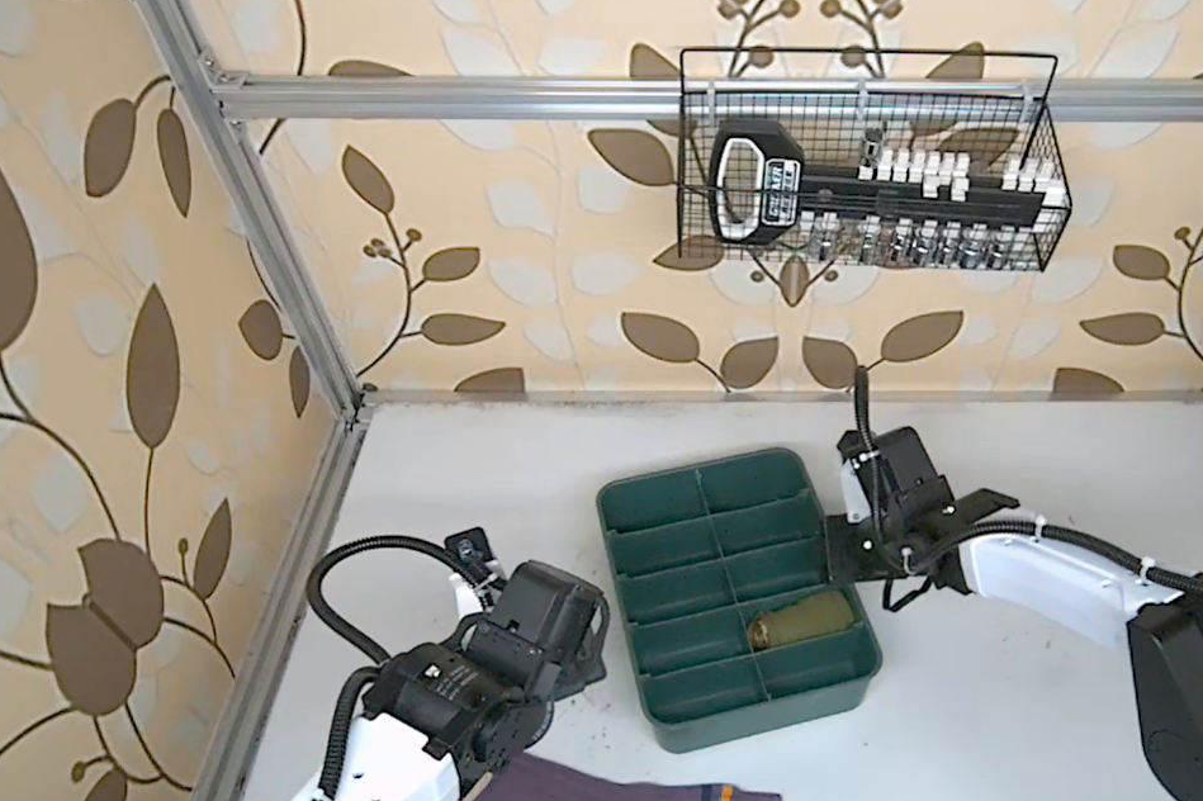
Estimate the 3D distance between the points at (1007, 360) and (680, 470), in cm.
47.3
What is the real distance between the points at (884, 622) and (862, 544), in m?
0.212
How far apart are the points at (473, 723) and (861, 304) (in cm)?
78.0
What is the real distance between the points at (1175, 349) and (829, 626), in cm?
62.7
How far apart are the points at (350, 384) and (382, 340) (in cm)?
8.7
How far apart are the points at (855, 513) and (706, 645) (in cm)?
26.0
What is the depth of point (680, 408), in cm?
122.0
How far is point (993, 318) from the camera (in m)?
1.171
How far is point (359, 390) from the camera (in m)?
1.261
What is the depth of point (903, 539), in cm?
75.6
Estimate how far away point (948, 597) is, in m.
0.726
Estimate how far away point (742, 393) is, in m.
1.262
